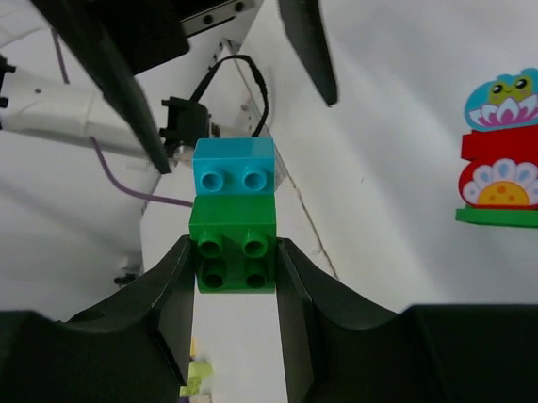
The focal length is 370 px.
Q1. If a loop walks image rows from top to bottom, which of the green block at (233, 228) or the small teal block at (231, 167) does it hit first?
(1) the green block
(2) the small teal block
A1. 2

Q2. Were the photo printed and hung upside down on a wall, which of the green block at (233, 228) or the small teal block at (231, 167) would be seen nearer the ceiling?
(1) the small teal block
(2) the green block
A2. 2

